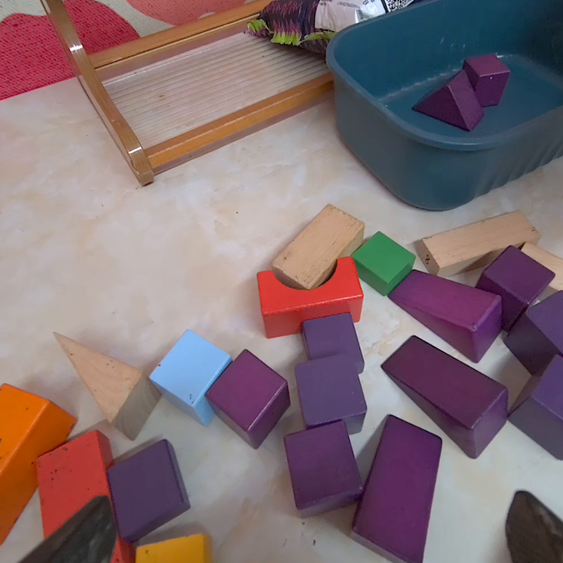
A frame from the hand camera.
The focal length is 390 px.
1. Starting at the light blue block at column 191, row 367 in the picture, which horizontal direction leads away from the green cube at column 383, row 261, left or right?
Left
2. If I'm looking into the lens and want the light blue block at column 191, row 367 moved next to the green cube at column 383, row 261, do I move it to my right or left?
Left
3. If the camera turned away from the purple brick at column 464, row 401 by mistake, from which edge of the view would the purple brick at column 464, row 401 leave, left or right?
Right
4. In a coordinate system for this image where y increases upward, would the light blue block at column 191, row 367 get a higher y value than the green cube at column 383, row 261?
No
